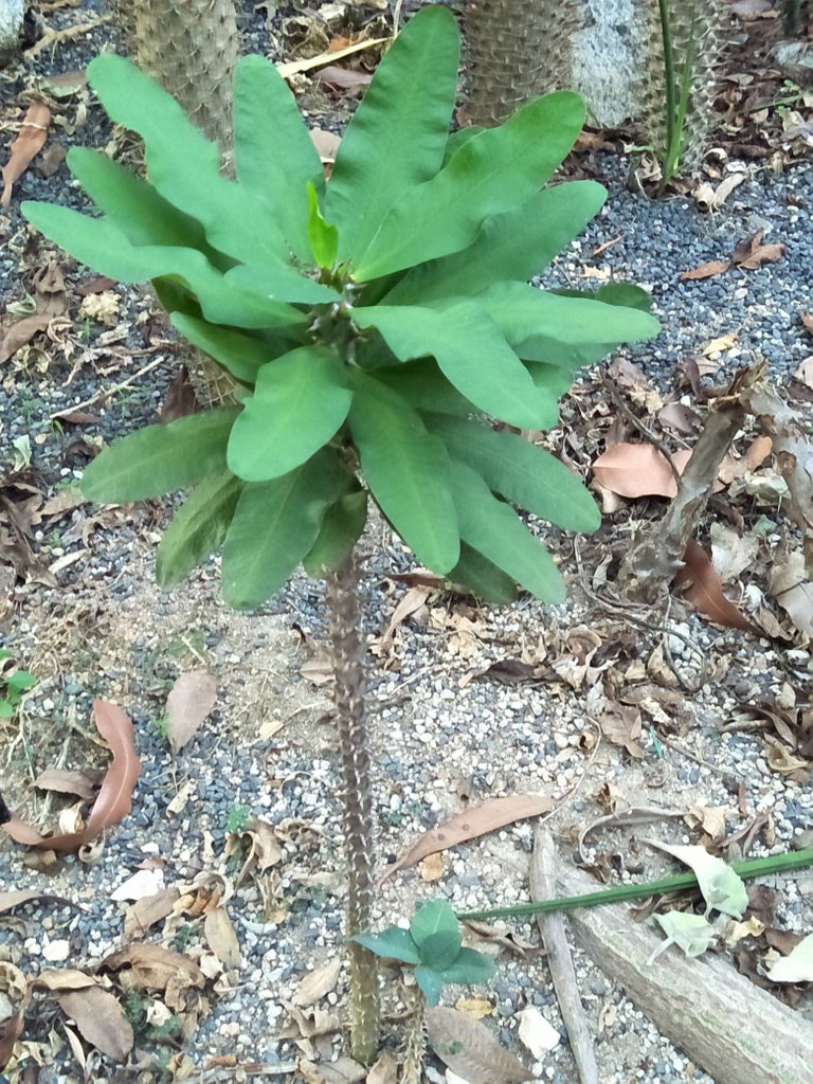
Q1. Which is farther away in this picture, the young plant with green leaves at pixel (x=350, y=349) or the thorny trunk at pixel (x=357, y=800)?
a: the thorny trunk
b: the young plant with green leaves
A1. a: the thorny trunk

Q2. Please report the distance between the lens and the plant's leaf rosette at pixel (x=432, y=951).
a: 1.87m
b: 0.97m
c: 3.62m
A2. b: 0.97m

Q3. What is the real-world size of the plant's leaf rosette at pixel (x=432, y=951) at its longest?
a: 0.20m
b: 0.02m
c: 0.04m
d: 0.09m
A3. d: 0.09m

